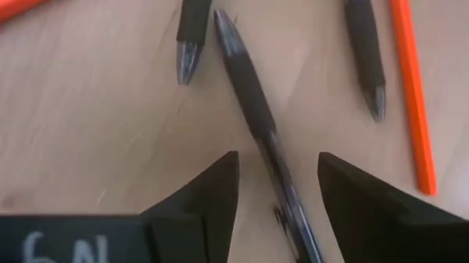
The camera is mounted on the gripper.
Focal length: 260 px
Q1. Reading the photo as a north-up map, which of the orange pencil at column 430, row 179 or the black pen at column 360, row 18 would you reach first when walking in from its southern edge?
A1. the orange pencil

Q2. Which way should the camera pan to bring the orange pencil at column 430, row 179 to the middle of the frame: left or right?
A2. right

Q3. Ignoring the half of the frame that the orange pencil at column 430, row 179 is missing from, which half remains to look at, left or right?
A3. right

